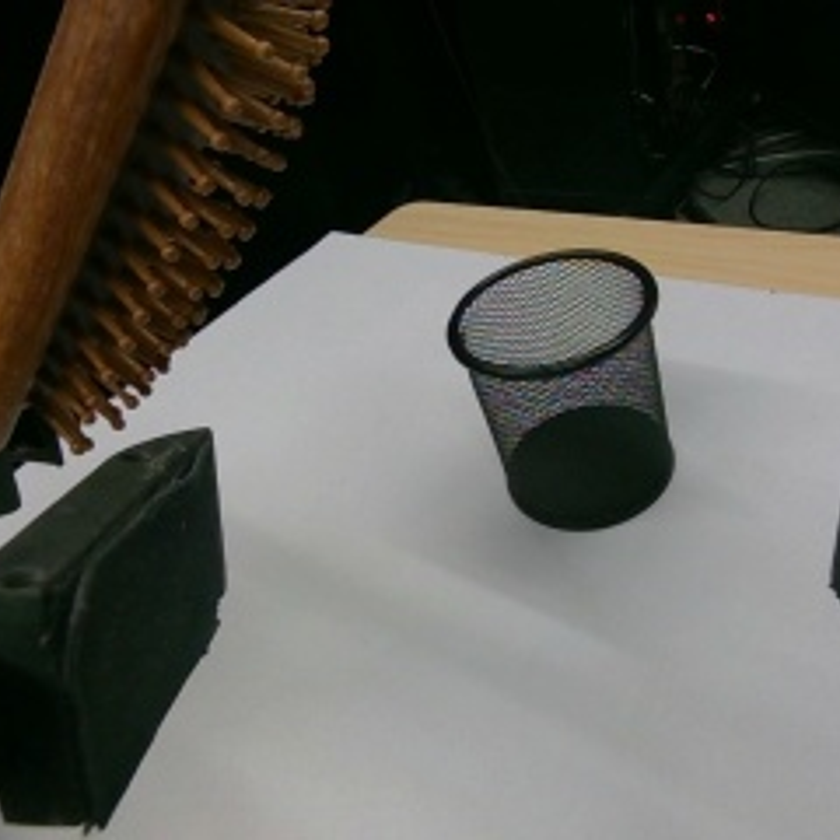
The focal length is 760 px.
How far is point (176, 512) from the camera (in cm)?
8.0
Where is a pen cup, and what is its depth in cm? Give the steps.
Location: (551, 323)
Edge pixels: (546, 252), (575, 530)
Apparent size = √((575 - 546)² + (530 - 252)²) = 280 px
Physical size ≈ 12.9 cm
Distance = focal length × physical size / apparent size = 760 × 12.9 / 280 = 35.0 cm
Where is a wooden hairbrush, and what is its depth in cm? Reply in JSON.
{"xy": [176, 78], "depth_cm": 14.3}
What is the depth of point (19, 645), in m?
0.060
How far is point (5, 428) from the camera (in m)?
0.164
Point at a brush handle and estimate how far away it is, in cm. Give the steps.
Location: (78, 145)
Edge pixels: (2, 196), (92, 233)
Apparent size = √((92 - 2)² + (233 - 196)²) = 97 px
Physical size ≈ 1.8 cm
Distance = focal length × physical size / apparent size = 760 × 1.8 / 97 = 14.1 cm
